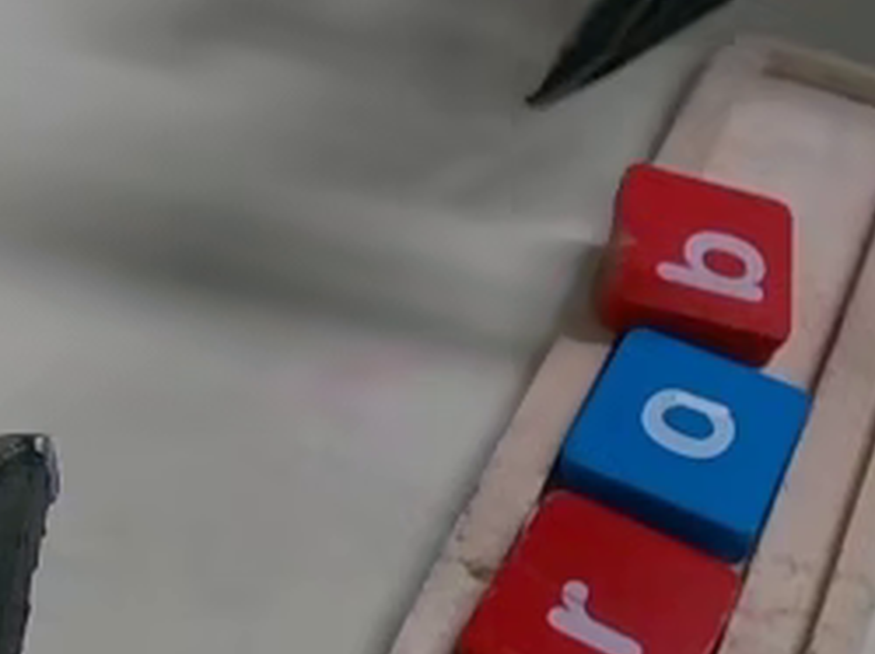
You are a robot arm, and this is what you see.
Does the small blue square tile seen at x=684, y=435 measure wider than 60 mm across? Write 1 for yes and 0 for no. 0
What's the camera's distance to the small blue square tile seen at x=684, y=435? 8.6 in
